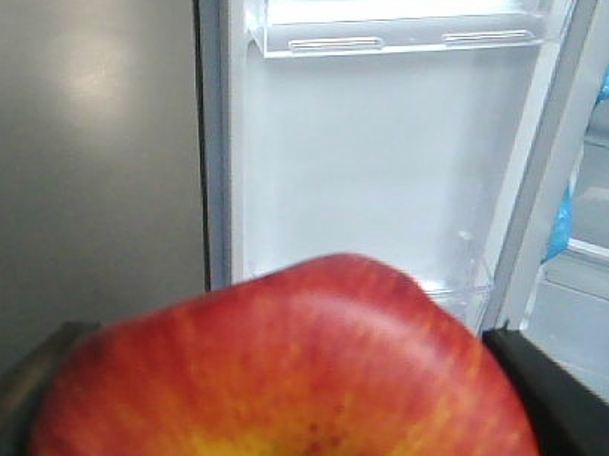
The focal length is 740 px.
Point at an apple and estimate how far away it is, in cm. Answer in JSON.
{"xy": [302, 419], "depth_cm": 8.5}
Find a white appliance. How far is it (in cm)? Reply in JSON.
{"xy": [411, 21], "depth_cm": 65.8}
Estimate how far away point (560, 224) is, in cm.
109.9
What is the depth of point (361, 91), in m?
0.72
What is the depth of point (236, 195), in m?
0.75
